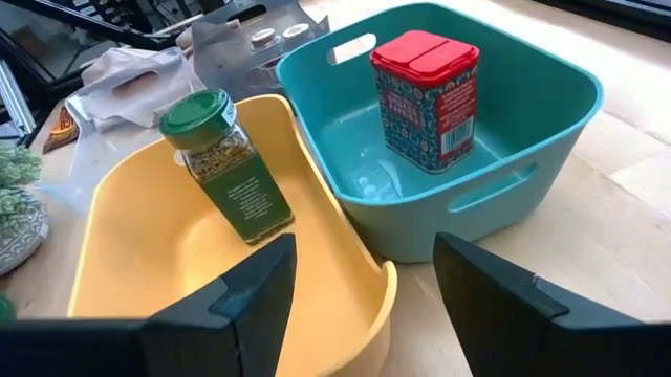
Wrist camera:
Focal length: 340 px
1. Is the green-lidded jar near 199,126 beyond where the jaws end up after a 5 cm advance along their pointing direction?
Yes
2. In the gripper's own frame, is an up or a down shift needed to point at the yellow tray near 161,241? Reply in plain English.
To aim directly at the yellow tray near 161,241, the end effector must shift, in its own frame, down.
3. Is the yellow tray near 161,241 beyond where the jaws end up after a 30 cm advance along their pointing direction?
No
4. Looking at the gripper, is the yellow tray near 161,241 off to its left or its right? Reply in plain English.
Aligning the TCP with the yellow tray near 161,241 requires a shift to the left.
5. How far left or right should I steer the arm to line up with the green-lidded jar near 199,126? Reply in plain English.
I need to move sideways to line up with the green-lidded jar near 199,126, and the move is 3.3 in to the left.
